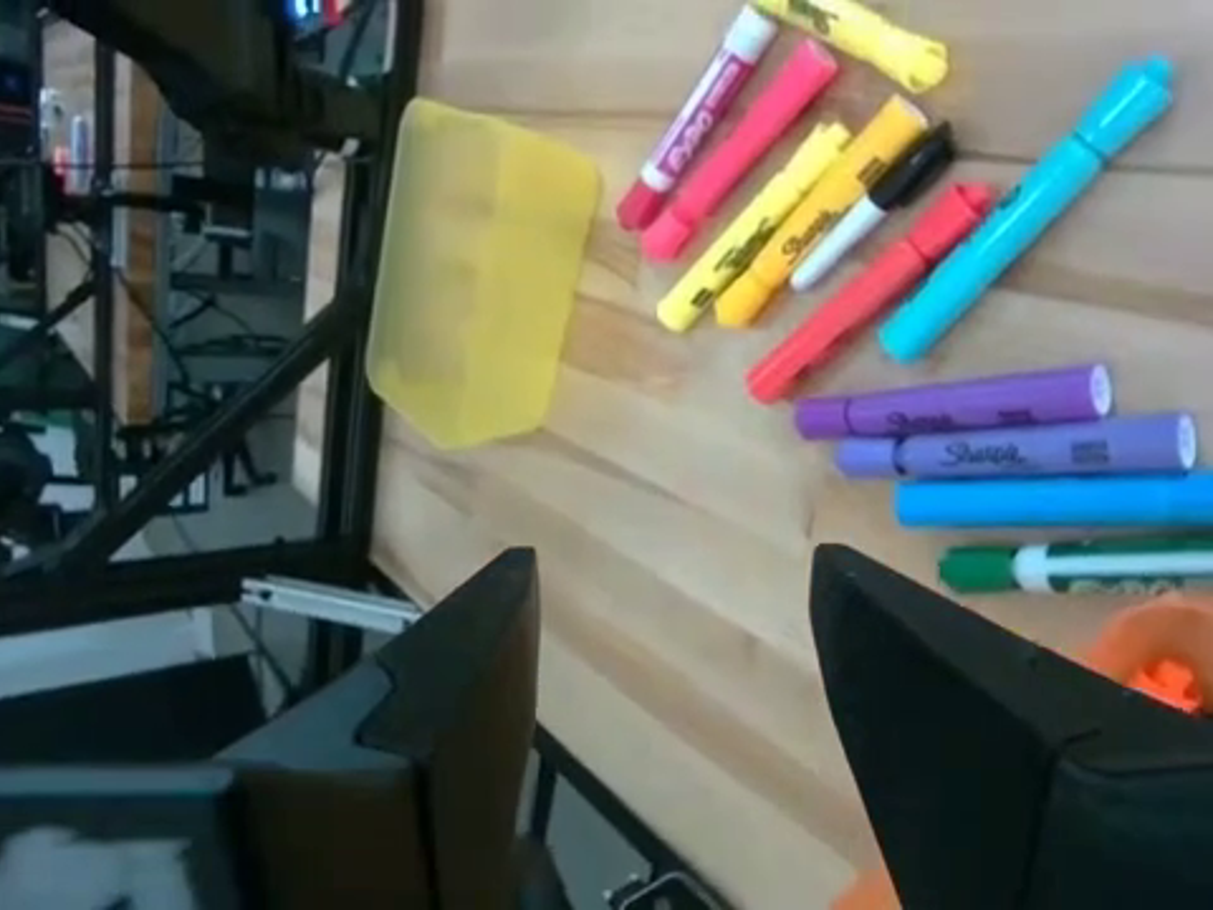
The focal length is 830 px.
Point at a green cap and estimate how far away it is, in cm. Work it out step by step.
Pixel: (979, 567)
Edge pixels: (941, 570), (1012, 570)
Span in pixels = 1012 - 941 = 71 px
Real span ≈ 2.4 cm
Depth = focal length · real span / span in pixels = 830 · 2.4 / 71 = 28.1 cm
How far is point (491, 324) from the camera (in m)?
0.455
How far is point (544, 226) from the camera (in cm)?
45.1
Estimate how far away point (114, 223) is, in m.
1.422
